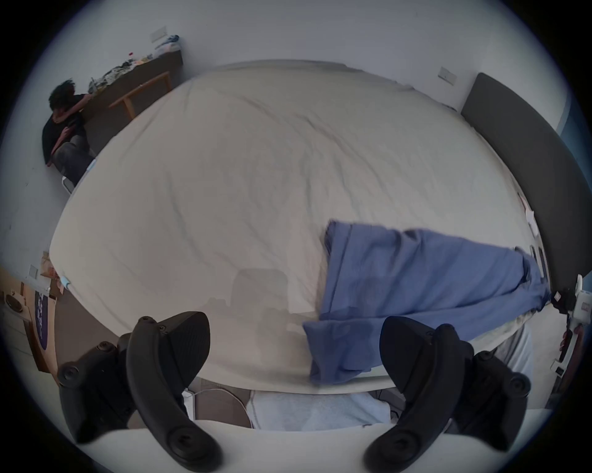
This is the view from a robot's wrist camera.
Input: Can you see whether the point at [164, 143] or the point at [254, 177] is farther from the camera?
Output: the point at [164, 143]
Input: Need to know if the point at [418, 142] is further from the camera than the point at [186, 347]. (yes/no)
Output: yes
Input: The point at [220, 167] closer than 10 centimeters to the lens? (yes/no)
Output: no
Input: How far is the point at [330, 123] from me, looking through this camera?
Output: approx. 30 centimeters
